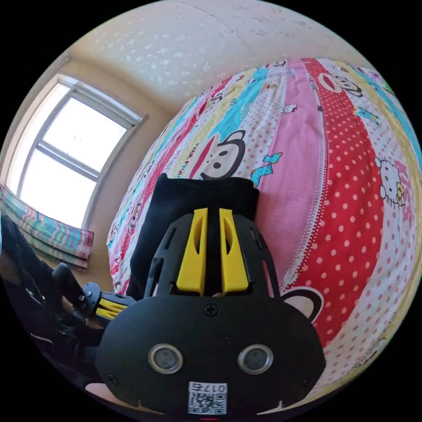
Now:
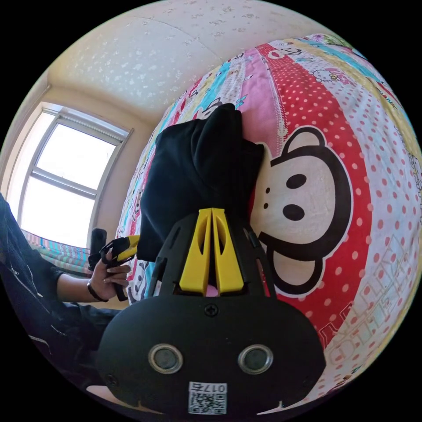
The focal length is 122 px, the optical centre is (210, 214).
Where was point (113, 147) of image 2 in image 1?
[124, 130]
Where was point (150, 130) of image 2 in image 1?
[166, 120]
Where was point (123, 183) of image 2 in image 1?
[128, 172]
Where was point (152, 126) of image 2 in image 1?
[168, 116]
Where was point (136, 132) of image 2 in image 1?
[150, 119]
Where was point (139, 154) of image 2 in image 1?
[149, 143]
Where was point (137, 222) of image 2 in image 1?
[133, 239]
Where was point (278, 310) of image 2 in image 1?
on the gripper
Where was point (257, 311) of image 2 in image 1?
on the gripper
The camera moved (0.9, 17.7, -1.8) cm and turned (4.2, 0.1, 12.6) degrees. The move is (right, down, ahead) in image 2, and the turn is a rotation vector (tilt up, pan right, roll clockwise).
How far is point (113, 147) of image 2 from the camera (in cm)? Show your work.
In image 1: (124, 130)
Lens distortion: too large to triangulate
Estimated depth: about 119.9 cm
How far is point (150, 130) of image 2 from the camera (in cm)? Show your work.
In image 1: (166, 120)
Lens distortion: too large to triangulate
Estimated depth: about 132.6 cm
